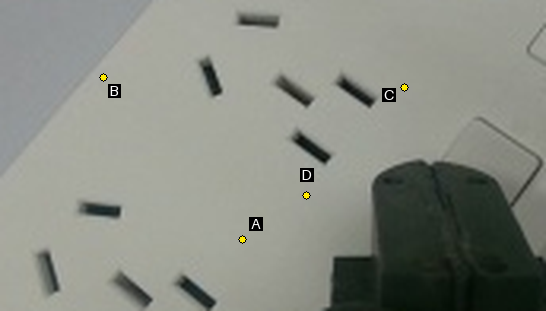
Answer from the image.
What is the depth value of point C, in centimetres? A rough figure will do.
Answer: About 12 centimetres.
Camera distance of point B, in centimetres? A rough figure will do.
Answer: About 13 centimetres.
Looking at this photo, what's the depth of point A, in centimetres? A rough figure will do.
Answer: About 12 centimetres.
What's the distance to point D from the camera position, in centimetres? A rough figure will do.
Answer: About 12 centimetres.
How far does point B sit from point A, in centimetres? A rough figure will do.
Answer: About 4 centimetres.
